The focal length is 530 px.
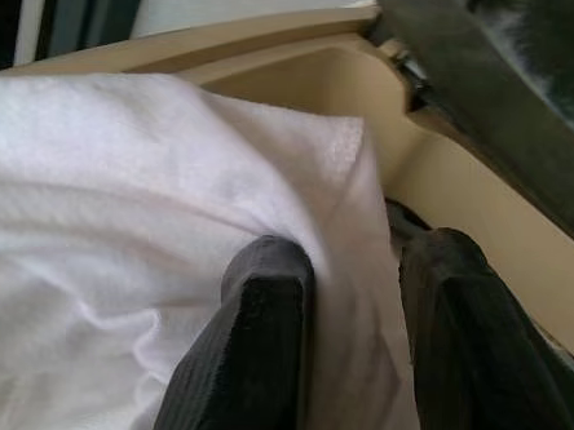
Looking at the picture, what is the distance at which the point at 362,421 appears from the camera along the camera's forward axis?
89 mm

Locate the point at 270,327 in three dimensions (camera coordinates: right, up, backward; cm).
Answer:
(-0.2, -1.4, -6.6)

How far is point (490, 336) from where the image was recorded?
6.3 cm

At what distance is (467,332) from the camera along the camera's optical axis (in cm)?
6.5

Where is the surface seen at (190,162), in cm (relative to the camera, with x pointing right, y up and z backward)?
(-1.7, 0.9, -9.5)

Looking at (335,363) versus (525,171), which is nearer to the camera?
(335,363)

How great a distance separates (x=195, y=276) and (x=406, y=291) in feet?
0.121

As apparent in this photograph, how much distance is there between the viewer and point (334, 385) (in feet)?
0.287

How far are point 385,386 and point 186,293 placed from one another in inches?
1.51

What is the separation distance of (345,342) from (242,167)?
35 mm

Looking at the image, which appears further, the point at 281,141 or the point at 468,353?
the point at 281,141

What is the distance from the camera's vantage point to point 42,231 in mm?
96

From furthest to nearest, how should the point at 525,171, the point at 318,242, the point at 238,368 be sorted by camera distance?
the point at 525,171 > the point at 318,242 > the point at 238,368

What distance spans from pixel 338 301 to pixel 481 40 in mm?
306

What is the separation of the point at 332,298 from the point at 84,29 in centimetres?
69.9

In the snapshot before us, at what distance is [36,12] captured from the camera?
0.681 m

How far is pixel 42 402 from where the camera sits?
0.337ft

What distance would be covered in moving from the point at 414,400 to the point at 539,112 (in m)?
0.298

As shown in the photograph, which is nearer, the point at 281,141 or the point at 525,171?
the point at 281,141

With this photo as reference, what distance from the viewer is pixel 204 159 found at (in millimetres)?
95

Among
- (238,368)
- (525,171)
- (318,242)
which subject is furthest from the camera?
(525,171)

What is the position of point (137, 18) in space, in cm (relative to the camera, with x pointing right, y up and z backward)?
(-18.5, 24.5, -67.2)

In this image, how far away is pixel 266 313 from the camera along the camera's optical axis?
0.068 metres
